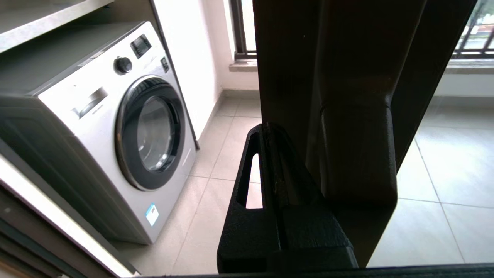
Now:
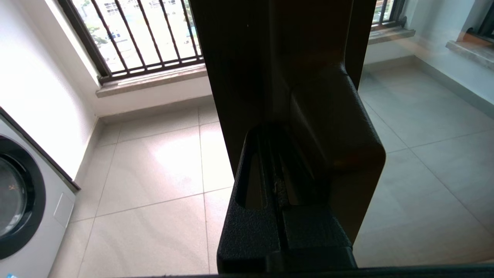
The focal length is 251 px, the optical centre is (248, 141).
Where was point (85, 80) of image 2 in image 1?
[224, 53]
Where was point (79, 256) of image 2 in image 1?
[193, 207]
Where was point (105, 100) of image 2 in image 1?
[233, 75]
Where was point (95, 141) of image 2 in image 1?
[216, 109]
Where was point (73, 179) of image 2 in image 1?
[197, 138]
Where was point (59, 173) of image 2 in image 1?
[191, 130]
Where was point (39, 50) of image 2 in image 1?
[201, 19]
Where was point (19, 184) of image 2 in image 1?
[170, 131]
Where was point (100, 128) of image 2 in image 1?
[221, 99]
